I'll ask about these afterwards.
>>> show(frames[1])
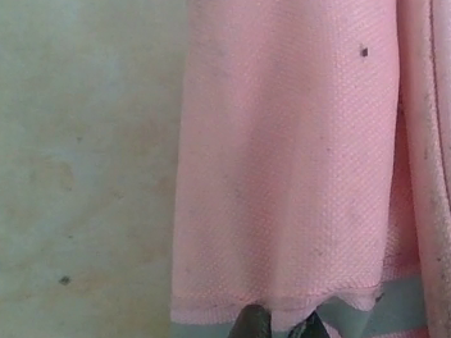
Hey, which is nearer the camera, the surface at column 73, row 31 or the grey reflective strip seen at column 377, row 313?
the grey reflective strip seen at column 377, row 313
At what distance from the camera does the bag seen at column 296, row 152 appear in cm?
approximately 9.1 centimetres
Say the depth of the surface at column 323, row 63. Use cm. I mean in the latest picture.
approximately 8.8 centimetres
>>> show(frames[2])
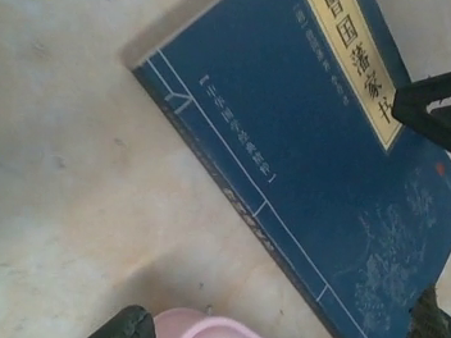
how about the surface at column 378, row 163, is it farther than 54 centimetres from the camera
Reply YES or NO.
NO
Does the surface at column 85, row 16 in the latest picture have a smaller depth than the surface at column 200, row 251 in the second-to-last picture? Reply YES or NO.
NO
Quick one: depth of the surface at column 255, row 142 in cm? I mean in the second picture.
approximately 18.6 centimetres
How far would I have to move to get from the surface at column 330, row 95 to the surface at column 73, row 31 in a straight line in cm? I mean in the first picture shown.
approximately 6.0 centimetres
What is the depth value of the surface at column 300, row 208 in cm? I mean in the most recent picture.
approximately 19.6 centimetres
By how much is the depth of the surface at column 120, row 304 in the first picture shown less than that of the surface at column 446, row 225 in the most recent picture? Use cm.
15.8 centimetres
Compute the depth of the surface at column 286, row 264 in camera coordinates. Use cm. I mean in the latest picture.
approximately 19.3 centimetres
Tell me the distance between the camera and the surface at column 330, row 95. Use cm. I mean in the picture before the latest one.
approximately 8.7 centimetres
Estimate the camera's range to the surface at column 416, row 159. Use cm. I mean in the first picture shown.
approximately 9.1 centimetres
